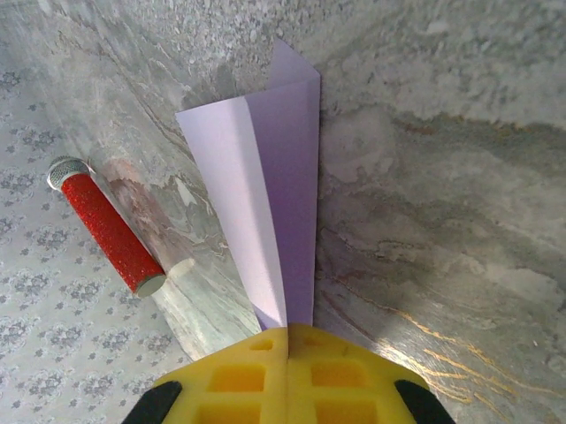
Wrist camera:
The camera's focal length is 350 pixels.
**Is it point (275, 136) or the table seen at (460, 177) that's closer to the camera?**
The table seen at (460, 177)

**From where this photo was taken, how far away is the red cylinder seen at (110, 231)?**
Roughly 40.2 cm

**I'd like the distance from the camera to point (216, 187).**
Roughly 14.5 cm

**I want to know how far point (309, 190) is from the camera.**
Roughly 9.6 cm

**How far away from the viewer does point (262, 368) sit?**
Roughly 7.0 cm

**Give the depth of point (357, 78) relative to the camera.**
Roughly 6.9 cm

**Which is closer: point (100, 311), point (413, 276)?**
Point (413, 276)

